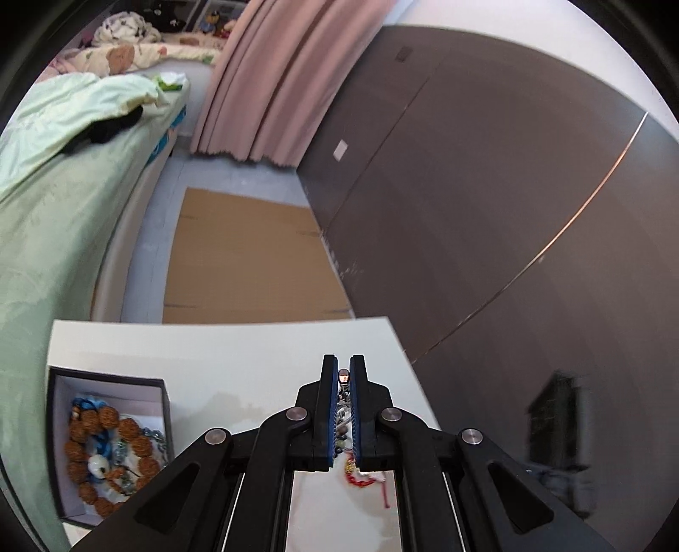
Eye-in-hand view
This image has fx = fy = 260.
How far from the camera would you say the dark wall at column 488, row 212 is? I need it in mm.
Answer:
It's roughly 585 millimetres from the lens.
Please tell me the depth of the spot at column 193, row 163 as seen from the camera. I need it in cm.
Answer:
Looks like 116.1 centimetres.
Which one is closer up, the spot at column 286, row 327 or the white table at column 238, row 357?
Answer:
The white table at column 238, row 357 is the nearer one.
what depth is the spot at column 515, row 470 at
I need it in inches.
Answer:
1.9 inches, roughly.
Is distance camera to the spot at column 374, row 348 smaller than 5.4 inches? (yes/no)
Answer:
no
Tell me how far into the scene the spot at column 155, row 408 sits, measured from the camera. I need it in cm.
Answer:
16.8 centimetres or so.
